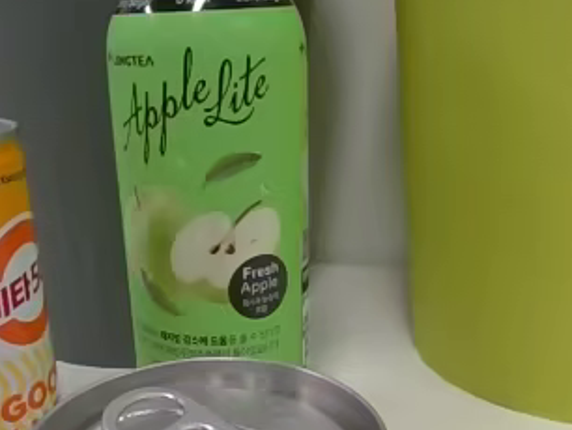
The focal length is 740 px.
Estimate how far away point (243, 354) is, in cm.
24.0
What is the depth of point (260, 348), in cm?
24.1
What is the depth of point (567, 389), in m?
0.293
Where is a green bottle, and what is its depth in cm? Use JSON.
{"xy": [208, 73], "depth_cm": 20.6}
